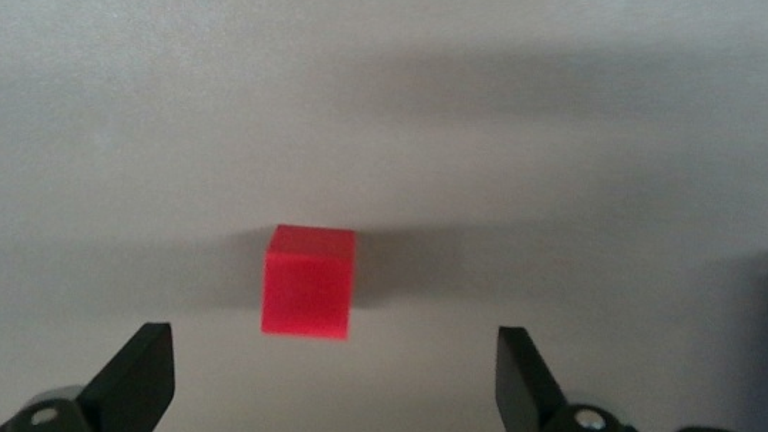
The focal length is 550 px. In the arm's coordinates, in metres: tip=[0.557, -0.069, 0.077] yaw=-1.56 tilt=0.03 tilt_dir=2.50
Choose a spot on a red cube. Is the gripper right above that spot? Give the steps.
Red cube: pixel (308, 284)
Where the gripper would land: (339, 314)
Gap right in the picture ≈ -0.011 m
Gap up in the picture ≈ 0.012 m
Picture right, in the arm's axes = (cos(yaw), sin(yaw)) = (cos(-1.56), sin(-1.56)) = (0.011, -1.000)
Picture up, in the arm's axes = (-sin(yaw), cos(yaw)) = (1.000, 0.011)
Move = gap right × picture right + gap up × picture up = -0.011 × (0.011, -1.000) + 0.012 × (1.000, 0.011) = (0.012, 0.011) m
New position = tip + move = (0.557, -0.069) + (0.012, 0.011) = (0.569, -0.058) m
Length of the move = √(0.012² + 0.011²) = 0.016 m
Lined up (within 0.02 m)? 0.016 < 0.02, so yes
